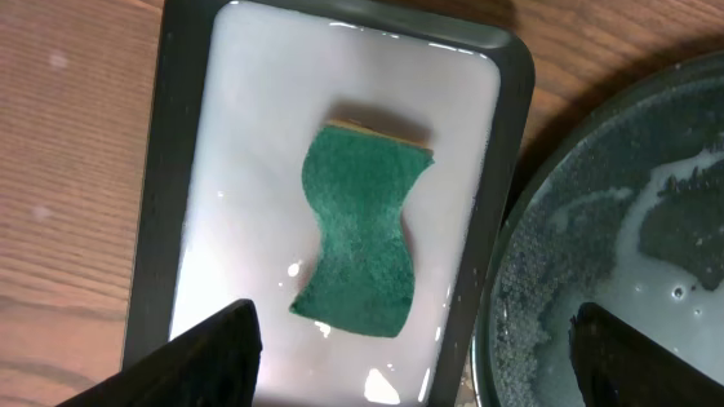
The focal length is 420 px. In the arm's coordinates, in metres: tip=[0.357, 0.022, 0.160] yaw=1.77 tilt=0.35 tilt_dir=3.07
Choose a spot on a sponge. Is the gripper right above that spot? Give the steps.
Sponge: pixel (363, 169)
Going straight down, the gripper lands at: (390, 205)
Offset right in the image ≈ -0.015 m
Offset up in the image ≈ 0.019 m
Image right, in the arm's axes = (cos(yaw), sin(yaw)) = (cos(1.77), sin(1.77)) = (-0.198, 0.980)
Image up, in the arm's axes = (-sin(yaw), cos(yaw)) = (-0.980, -0.198)
Move = offset right × image right + offset up × image up = -0.015 × (-0.198, 0.980) + 0.019 × (-0.980, -0.198) = (-0.016, -0.018) m
Goal = tip + move = (0.357, 0.022) + (-0.016, -0.018) = (0.341, 0.004) m
Length of the move = √((-0.016)² + (-0.018)²) = 0.024 m
Lined up (within 0.02 m)? 0.024 ≥ 0.02, so no
